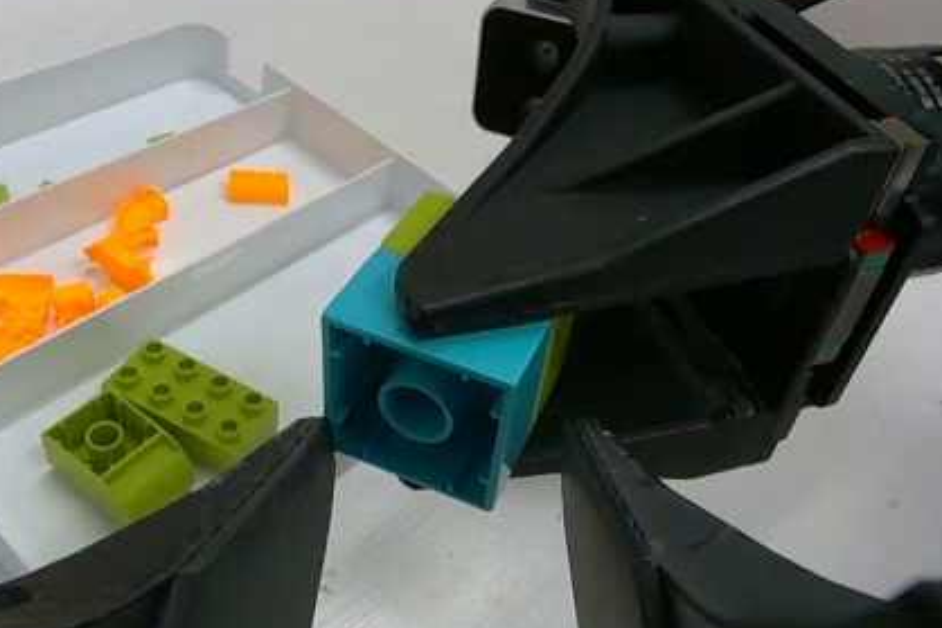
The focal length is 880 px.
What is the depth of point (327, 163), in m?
0.50
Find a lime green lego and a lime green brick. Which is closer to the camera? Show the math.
Lime green lego: at (215, 417), depth ≈ 34.7 cm
Lime green brick: at (431, 205), depth ≈ 15.6 cm
Compare the depths: 15.6 < 34.7
Answer: lime green brick
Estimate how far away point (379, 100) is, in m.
0.56
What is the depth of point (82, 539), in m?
0.32
